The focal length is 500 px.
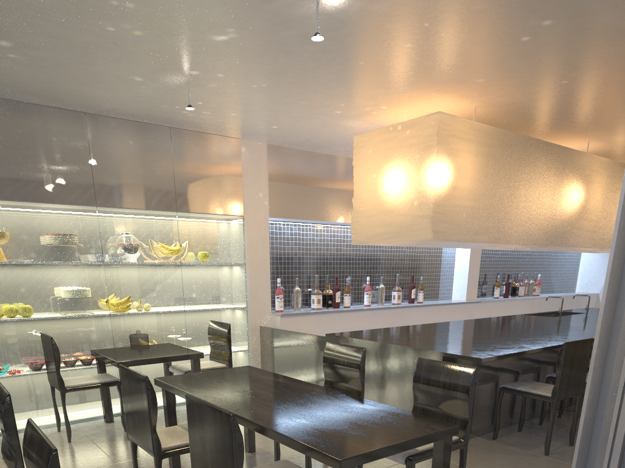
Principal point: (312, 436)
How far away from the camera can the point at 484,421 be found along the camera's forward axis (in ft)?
6.71

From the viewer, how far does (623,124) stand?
2107 millimetres

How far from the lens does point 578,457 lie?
1.41 m

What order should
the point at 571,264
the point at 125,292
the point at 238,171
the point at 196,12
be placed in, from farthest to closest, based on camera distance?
1. the point at 571,264
2. the point at 238,171
3. the point at 125,292
4. the point at 196,12

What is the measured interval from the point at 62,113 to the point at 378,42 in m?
1.27

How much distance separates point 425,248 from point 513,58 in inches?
81.2

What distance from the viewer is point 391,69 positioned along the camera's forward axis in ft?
5.00

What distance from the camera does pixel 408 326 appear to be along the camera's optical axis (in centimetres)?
252

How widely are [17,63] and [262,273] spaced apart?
132 cm

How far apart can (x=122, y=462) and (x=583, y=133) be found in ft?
7.96

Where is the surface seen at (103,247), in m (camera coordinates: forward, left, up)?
(2.11, 0.88, 0.79)

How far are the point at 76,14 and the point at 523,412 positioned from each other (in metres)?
1.91

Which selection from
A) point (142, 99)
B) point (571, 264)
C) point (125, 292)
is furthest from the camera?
point (571, 264)

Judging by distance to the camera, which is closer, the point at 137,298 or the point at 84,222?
the point at 84,222

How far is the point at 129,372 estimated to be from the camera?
1.27 m

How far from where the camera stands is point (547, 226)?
2.30 meters

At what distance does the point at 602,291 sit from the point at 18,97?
15.7 ft

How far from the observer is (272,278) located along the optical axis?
280 cm

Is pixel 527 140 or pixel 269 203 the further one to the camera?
pixel 269 203

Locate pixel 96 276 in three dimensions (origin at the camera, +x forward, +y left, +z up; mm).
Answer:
(2121, 914, 674)

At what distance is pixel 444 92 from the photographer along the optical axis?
1731 millimetres

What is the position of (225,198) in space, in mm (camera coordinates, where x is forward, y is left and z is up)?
(2380, 412, 1123)

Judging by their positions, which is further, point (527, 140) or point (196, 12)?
point (527, 140)
